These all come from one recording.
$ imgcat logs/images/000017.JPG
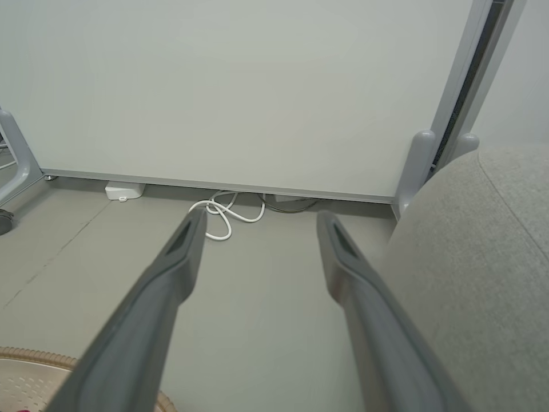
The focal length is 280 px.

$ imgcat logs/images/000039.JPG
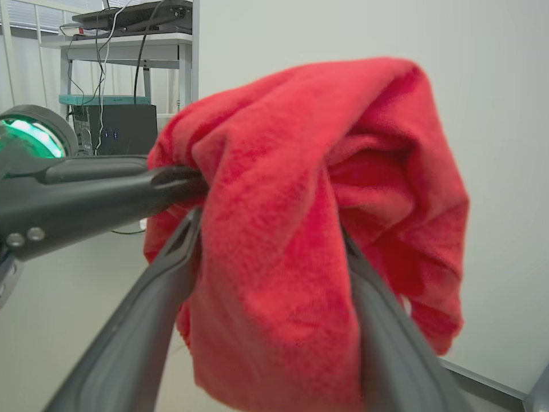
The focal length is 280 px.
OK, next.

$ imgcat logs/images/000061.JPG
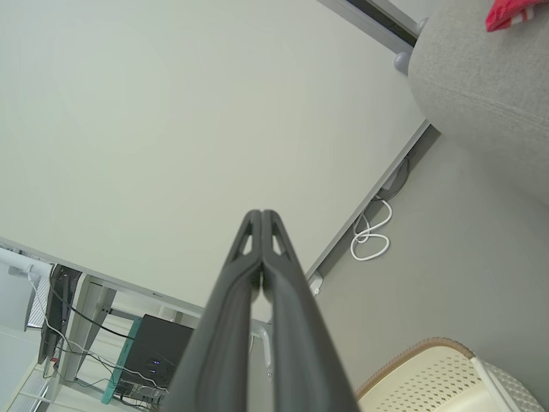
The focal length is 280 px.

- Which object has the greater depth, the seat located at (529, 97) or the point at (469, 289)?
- The point at (469, 289).
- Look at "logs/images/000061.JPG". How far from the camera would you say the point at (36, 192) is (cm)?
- 73.5 centimeters.
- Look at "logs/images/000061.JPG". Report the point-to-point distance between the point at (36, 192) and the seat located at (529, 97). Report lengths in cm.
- 100.6 centimeters.
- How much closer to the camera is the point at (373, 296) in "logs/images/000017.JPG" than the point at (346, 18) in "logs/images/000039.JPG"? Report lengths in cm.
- 48.8 centimeters.
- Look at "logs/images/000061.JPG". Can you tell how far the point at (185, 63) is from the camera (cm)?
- 61.5 centimeters.
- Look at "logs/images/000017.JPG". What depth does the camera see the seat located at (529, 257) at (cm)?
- 17.6 centimeters.
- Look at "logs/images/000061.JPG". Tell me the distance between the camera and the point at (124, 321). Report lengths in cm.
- 202.1 centimeters.
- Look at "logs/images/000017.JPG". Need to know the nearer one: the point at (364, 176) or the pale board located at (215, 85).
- The pale board located at (215, 85).
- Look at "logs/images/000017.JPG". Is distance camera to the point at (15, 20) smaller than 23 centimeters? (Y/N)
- N.
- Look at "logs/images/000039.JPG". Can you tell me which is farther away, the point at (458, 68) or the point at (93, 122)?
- The point at (93, 122).
